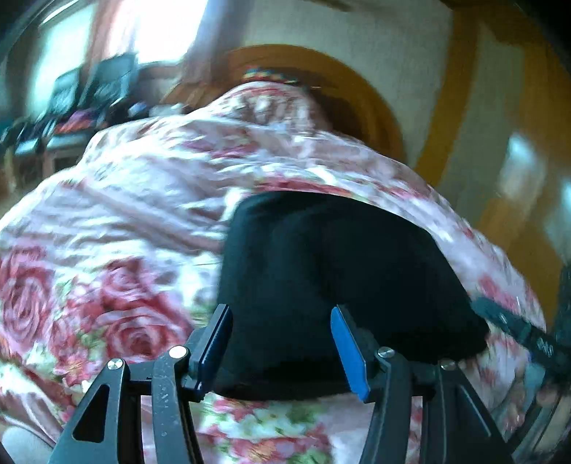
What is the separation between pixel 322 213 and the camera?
0.254 m

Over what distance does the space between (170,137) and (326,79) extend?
60.68 inches

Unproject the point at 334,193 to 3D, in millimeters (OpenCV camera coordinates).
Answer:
(108, -86, 481)

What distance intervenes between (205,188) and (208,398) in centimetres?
31.3

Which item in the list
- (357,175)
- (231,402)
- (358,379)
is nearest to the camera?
(358,379)

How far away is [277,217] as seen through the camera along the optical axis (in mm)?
241

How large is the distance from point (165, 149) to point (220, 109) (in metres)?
0.770

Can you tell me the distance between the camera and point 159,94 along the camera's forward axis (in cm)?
140.4

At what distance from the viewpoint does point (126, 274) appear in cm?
17.1

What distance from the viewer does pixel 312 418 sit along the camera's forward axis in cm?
13.2

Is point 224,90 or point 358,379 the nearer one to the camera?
point 358,379

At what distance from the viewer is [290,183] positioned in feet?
1.490

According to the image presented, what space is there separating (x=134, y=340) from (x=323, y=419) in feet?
0.551

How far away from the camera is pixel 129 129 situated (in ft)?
1.616

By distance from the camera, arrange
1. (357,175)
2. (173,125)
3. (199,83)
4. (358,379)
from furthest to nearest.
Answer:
(199,83) > (357,175) > (173,125) > (358,379)

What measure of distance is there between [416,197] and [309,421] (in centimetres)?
60.8

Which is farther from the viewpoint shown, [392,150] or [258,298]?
[392,150]

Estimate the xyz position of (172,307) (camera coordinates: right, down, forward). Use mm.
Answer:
(-99, 65, 170)

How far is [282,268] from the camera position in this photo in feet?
0.608

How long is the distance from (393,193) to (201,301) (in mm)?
561

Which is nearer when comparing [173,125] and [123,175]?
[123,175]

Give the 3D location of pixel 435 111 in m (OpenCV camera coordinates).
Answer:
(1.480, -1.220, 1.614)

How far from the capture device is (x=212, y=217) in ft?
1.011
